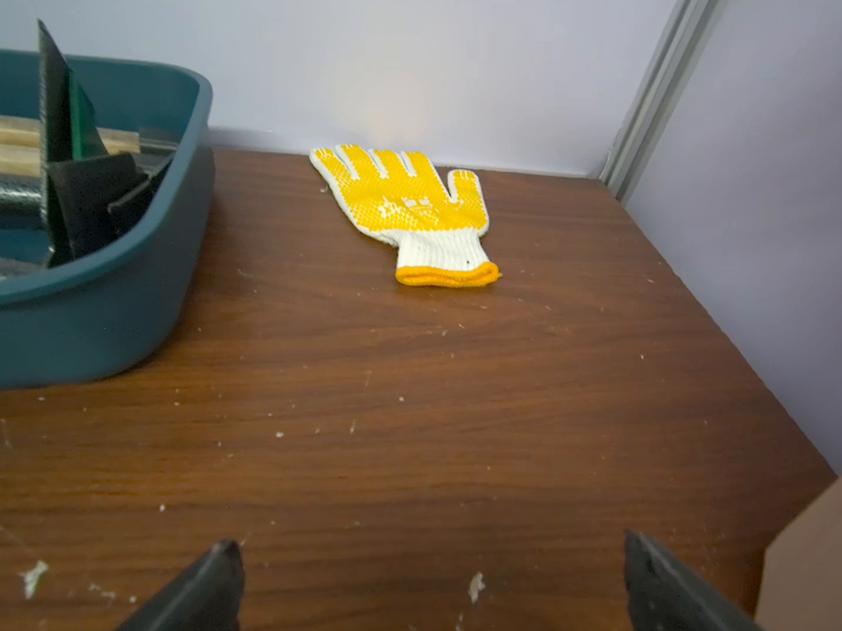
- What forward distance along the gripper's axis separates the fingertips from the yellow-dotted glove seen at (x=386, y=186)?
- 316 mm or so.
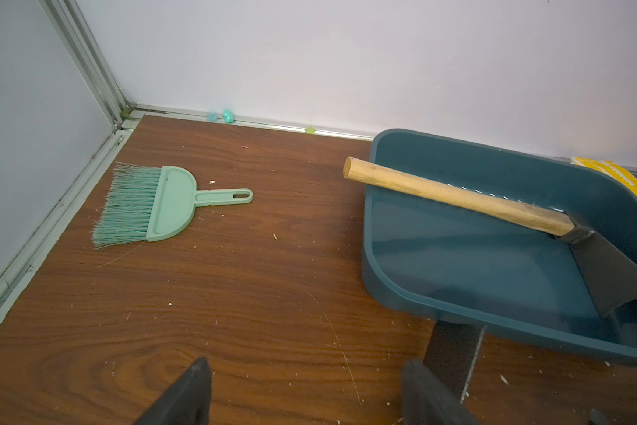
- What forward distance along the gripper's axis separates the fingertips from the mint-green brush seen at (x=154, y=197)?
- 258 mm or so.
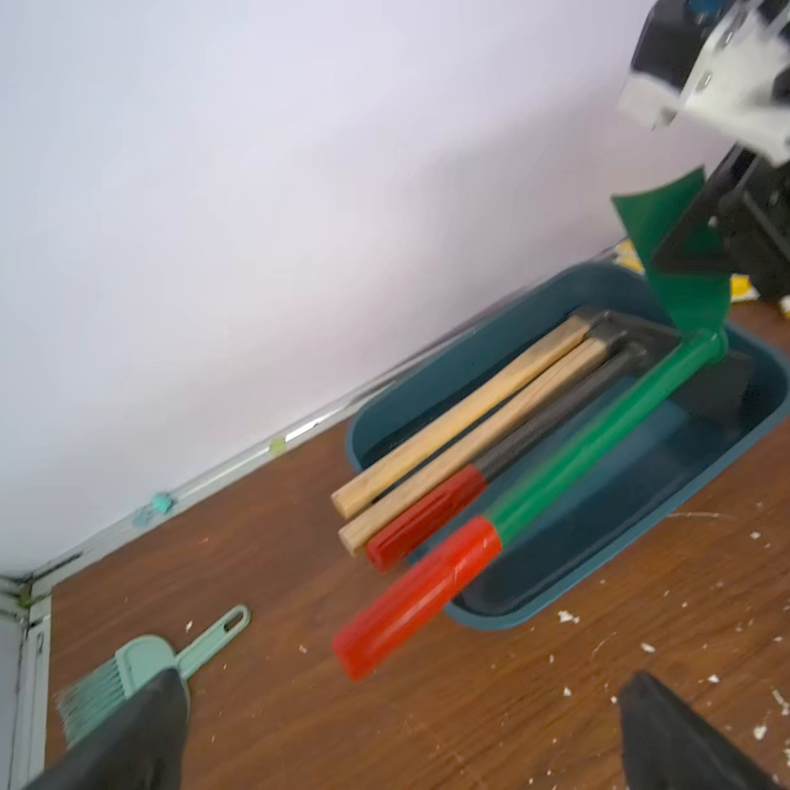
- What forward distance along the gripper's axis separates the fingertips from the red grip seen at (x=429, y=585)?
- 115 mm or so.
